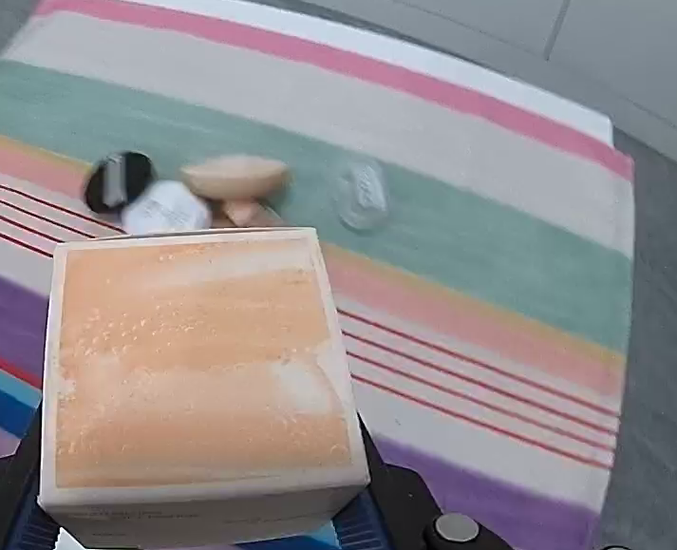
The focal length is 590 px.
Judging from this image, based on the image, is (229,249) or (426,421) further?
(426,421)

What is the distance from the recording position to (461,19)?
113.5cm

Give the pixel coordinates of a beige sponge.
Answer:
[235, 178]

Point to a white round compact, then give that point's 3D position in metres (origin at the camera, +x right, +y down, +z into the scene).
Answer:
(167, 208), at (-0.109, -0.043, 0.361)

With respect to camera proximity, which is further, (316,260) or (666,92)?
(666,92)

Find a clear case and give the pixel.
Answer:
[364,197]

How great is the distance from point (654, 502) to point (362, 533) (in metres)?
0.918

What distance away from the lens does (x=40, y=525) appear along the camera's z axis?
7.9cm

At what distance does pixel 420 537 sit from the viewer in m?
0.081

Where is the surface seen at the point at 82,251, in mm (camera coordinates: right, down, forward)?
(-45, -4, 96)

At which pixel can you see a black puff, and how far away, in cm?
[117, 182], 35.7 cm

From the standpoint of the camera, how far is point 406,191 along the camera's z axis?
0.415 metres

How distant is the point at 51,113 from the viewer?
41.4 centimetres

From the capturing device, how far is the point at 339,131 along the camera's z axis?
43.5 cm

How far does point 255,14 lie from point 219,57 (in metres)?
0.071

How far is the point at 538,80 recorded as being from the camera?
117.5 cm

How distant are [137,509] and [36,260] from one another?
1.049 ft

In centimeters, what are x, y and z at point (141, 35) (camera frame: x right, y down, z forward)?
(-16.9, -21.7, 47.2)

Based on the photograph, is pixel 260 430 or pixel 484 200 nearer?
pixel 260 430

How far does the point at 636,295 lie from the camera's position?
962 mm

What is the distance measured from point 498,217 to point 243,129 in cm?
19.9
